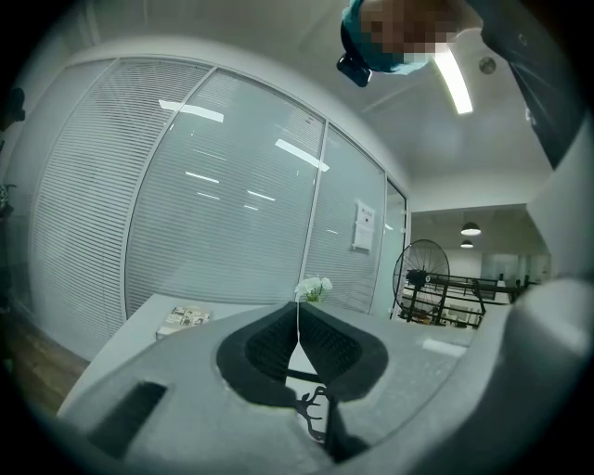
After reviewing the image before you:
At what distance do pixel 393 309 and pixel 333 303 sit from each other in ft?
5.269

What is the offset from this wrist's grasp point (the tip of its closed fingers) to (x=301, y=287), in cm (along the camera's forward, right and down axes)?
(46.4, 0.7, 16.5)

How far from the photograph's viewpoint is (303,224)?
98.3cm

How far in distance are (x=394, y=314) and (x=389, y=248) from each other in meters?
1.202

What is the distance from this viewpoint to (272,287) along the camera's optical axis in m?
0.866

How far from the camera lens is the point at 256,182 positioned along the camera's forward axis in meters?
0.812

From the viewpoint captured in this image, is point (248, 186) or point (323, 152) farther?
point (323, 152)

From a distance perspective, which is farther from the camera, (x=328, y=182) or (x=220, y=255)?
(x=328, y=182)

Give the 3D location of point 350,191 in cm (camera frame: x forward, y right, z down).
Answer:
(124.6, 49.9, -41.9)

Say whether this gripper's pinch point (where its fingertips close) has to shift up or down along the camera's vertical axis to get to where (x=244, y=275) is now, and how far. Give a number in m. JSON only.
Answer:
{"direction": "down", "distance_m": 0.179}

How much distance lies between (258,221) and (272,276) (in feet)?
1.169

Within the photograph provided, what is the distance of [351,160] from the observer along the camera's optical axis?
1268 mm

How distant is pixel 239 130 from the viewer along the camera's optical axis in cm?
73.9

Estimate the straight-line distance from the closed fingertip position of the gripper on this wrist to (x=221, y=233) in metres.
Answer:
0.747

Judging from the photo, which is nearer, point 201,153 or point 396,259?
point 201,153

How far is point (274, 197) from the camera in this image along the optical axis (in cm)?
87.1

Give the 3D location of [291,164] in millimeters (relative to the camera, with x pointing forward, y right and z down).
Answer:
(931, -40, -506)

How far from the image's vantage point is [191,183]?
62.7cm

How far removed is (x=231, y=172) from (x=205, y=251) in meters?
0.477

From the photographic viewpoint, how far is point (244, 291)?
0.779 m

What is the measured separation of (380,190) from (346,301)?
1345 mm

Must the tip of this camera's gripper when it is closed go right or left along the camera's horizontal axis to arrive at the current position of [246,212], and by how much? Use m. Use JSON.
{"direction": "left", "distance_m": 0.307}

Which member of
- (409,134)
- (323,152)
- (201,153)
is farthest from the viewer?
(409,134)

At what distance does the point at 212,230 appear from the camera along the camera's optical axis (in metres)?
0.692

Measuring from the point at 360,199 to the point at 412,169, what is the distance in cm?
216.4

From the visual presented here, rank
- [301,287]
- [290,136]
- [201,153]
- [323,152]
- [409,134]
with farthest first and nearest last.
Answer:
[409,134]
[323,152]
[290,136]
[201,153]
[301,287]

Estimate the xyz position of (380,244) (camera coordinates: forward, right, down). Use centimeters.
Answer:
(152.5, 99.3, 10.4)
